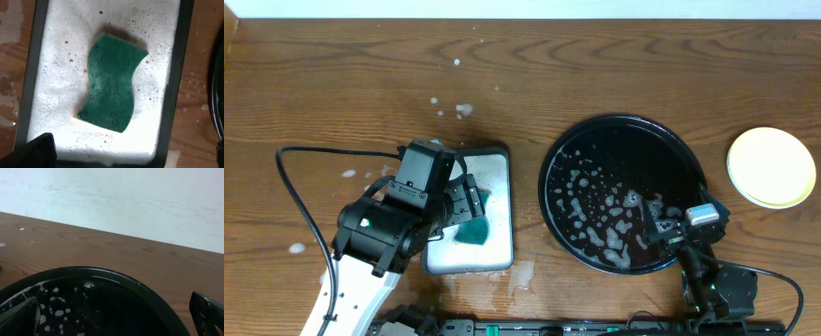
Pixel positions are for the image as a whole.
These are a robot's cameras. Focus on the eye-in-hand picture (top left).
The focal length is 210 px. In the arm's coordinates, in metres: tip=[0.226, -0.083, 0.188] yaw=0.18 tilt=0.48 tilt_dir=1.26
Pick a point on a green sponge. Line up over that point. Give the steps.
Green sponge: pixel (112, 82)
Spot straight below the gripper: (103, 93)
Gap right in the image ≈ 0.011 m
Gap up in the image ≈ 0.013 m
Image right, in the arm's axes = (cos(yaw), sin(yaw)) = (cos(0.18), sin(0.18)) = (0.984, 0.179)
Image up, in the arm's axes = (-sin(yaw), cos(yaw)) = (-0.179, 0.984)
Move = gap right * image right + gap up * image up = 0.011 * (0.984, 0.179) + 0.013 * (-0.179, 0.984) = (0.008, 0.015) m
New position = tip + move = (0.226, -0.083) + (0.008, 0.015) = (0.234, -0.068) m
Length of the move = sqrt(0.008^2 + 0.015^2) = 0.017 m
Lined up before the move (within 0.02 m)? 0.017 < 0.02, so yes
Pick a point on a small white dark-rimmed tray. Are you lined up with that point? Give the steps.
Small white dark-rimmed tray: pixel (181, 53)
Spot straight below the gripper: (103, 93)
Gap right in the image ≈ 0.111 m
Gap up in the image ≈ 0.054 m
Image right, in the arm's axes = (cos(yaw), sin(yaw)) = (cos(0.18), sin(0.18)) = (0.984, 0.179)
Image up, in the arm's axes = (-sin(yaw), cos(yaw)) = (-0.179, 0.984)
Move = gap right * image right + gap up * image up = 0.111 * (0.984, 0.179) + 0.054 * (-0.179, 0.984) = (0.100, 0.073) m
New position = tip + move = (0.226, -0.083) + (0.100, 0.073) = (0.326, -0.010) m
Length of the move = sqrt(0.100^2 + 0.073^2) = 0.124 m
Lined up (within 0.02 m)? 0.124 >= 0.02, so no
